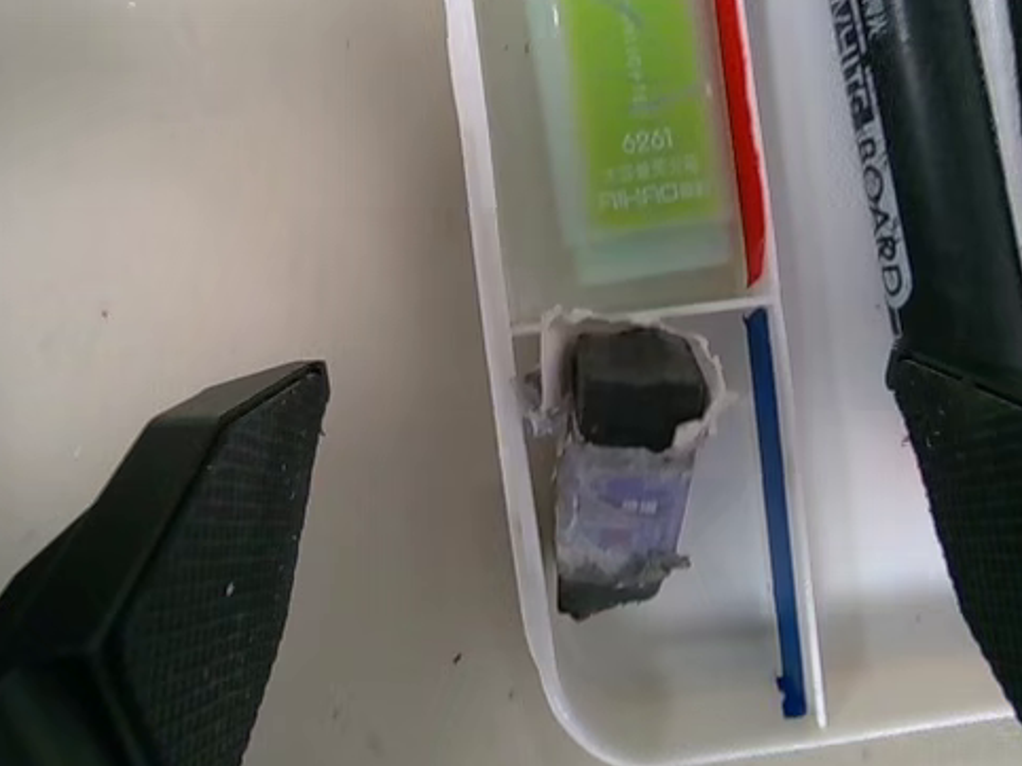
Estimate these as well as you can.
Operator: How much distance lies between the small dark grey stub and the green marker at 618,11, point to point?
Robot: Around 2.2 inches.
Operator: Tell me how long the small dark grey stub is, end to end.
Robot: Around 1.4 inches.
Operator: What does the small dark grey stub measure across?
Robot: Around 0.7 inches.
